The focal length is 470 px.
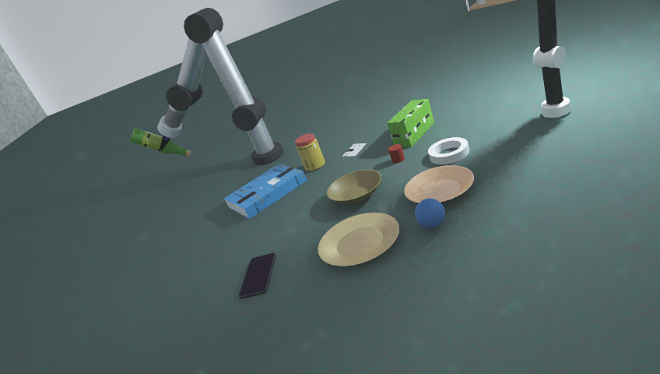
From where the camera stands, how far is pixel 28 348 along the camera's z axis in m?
1.218

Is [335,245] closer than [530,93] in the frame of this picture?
Yes

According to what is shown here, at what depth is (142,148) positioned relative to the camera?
2613mm

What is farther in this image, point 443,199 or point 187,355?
point 443,199

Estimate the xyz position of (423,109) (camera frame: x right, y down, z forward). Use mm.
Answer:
(300, -248, 1508)

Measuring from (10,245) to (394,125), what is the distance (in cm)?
166.7

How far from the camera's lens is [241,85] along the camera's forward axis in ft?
5.453

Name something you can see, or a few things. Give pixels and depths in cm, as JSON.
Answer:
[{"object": "ball", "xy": [430, 213], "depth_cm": 103.2}, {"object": "bottle", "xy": [156, 142], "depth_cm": 186.2}, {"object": "plate", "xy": [439, 183], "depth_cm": 121.8}, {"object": "cylinder", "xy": [396, 153], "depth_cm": 139.1}]

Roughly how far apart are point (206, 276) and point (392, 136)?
70.2 centimetres

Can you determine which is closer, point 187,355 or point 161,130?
point 187,355

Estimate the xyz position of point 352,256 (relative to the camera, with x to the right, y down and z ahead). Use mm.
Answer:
(51, 159, 1074)

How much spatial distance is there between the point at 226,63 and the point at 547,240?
1.175 m

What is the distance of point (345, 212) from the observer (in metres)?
1.262

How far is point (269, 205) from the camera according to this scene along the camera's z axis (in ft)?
4.775

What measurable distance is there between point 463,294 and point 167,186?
4.627ft

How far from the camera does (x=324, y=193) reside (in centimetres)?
139.7

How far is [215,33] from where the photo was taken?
158.5cm

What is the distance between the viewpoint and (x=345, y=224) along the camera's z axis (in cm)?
118.4
